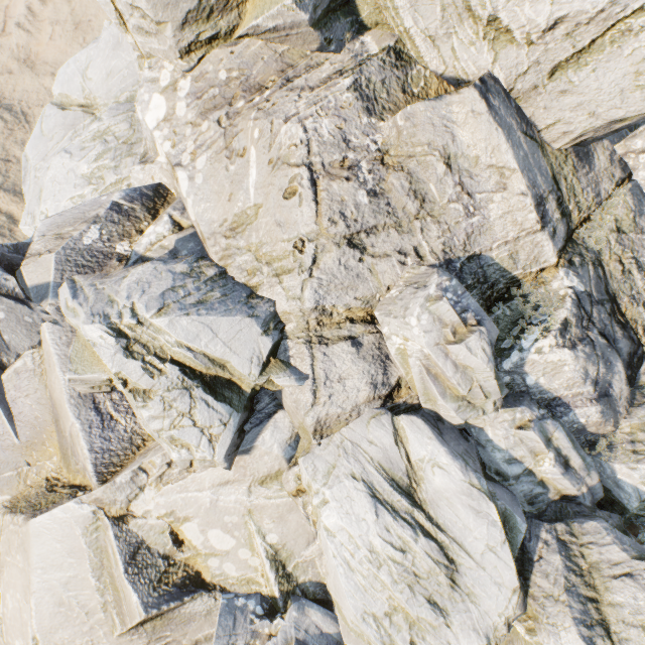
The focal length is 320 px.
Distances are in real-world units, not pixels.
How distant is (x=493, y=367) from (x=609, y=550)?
4.96 m

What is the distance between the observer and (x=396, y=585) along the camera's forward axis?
311 inches

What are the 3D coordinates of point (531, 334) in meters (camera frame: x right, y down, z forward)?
(5.88, 0.33, 9.07)

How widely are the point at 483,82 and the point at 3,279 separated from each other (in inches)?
571

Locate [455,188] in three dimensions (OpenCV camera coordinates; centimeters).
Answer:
(367, -370, 894)

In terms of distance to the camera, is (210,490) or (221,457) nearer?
(221,457)

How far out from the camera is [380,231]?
9.00 metres

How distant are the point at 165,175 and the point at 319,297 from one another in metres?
6.56

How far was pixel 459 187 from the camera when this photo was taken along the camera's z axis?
891cm

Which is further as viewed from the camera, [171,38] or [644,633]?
[171,38]

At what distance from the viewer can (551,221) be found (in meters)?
9.14

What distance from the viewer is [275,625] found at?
8.92 metres

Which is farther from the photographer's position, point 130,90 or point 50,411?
point 130,90

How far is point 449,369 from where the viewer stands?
801 cm

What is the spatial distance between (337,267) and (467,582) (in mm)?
8531

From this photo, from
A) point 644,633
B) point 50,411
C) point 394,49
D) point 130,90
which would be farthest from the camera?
point 130,90

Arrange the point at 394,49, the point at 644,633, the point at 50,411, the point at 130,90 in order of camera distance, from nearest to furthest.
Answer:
the point at 644,633 → the point at 394,49 → the point at 50,411 → the point at 130,90

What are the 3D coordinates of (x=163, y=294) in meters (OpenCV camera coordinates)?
(-4.24, -0.74, 8.62)

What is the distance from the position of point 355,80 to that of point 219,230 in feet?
18.4

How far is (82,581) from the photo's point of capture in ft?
30.2

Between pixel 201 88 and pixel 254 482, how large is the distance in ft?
38.8

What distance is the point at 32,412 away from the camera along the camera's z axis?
9.64 m

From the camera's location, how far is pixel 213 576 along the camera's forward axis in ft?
30.7
